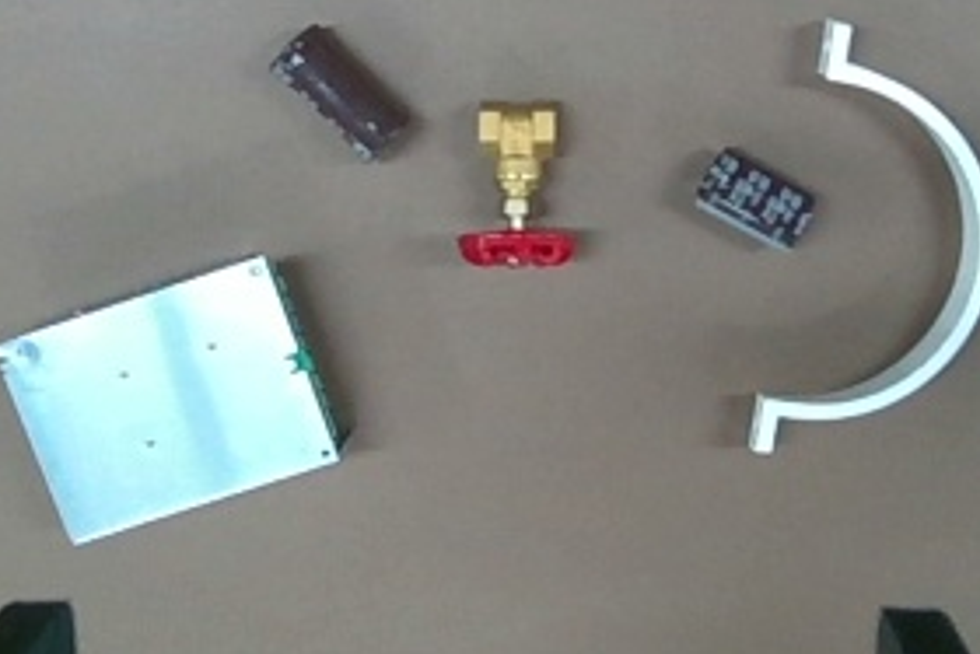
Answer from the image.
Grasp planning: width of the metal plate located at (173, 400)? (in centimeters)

Best guess: 13.0 cm.

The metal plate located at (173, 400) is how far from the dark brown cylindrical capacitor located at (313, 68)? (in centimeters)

Looks like 16.0 cm.

